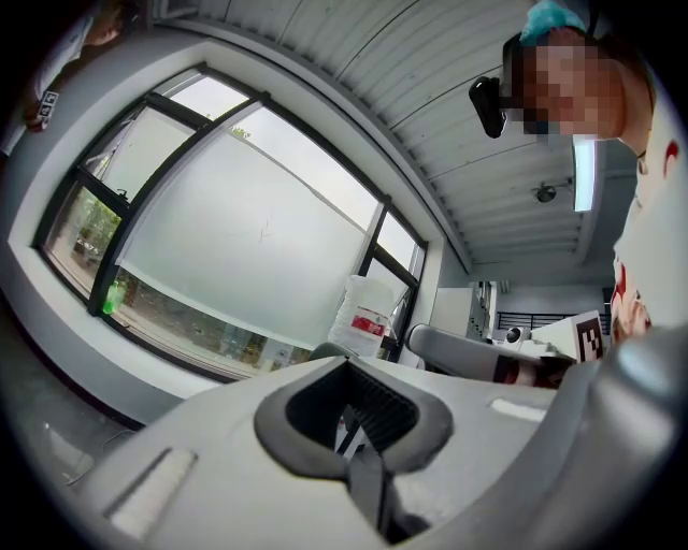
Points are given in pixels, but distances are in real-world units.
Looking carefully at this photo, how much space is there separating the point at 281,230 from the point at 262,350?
895 mm

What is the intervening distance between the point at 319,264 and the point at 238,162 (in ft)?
3.321

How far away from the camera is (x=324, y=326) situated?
1277 mm

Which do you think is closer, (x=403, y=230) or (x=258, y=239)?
(x=258, y=239)

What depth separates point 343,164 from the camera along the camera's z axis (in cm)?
141.7

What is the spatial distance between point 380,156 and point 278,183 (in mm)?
940

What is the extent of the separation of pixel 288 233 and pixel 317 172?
26.04 inches

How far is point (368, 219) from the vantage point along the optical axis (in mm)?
1622

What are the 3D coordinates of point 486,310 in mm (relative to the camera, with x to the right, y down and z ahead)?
(1942, 486, 1787)

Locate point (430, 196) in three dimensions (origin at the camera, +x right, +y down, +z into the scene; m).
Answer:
(0.941, -0.878, 1.558)

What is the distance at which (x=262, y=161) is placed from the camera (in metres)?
1.025

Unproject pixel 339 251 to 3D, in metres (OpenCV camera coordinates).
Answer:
(-0.049, -0.206, 1.386)

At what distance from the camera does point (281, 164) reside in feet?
3.633

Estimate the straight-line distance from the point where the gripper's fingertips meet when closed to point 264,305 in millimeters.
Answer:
1086

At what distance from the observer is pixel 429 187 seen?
5.109 feet

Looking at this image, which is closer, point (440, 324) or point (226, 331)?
point (226, 331)

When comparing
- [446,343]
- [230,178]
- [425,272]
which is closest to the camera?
[446,343]

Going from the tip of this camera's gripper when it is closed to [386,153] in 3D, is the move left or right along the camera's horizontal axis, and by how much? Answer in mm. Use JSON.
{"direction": "right", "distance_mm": 394}

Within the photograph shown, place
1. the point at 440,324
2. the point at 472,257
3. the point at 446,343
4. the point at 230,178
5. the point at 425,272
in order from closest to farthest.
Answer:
the point at 446,343 < the point at 230,178 < the point at 440,324 < the point at 425,272 < the point at 472,257

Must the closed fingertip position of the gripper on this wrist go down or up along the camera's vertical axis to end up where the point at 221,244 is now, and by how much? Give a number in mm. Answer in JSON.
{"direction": "up", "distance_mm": 255}

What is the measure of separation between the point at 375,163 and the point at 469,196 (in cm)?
115.2

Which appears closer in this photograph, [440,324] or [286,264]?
[286,264]

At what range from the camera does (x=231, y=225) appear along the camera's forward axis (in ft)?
3.023

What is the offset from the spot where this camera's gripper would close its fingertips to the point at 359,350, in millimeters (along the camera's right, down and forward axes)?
(55, 269, 546)

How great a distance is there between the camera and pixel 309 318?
1.208 meters

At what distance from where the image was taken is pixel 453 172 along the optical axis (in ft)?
4.432

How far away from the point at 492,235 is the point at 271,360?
2968mm
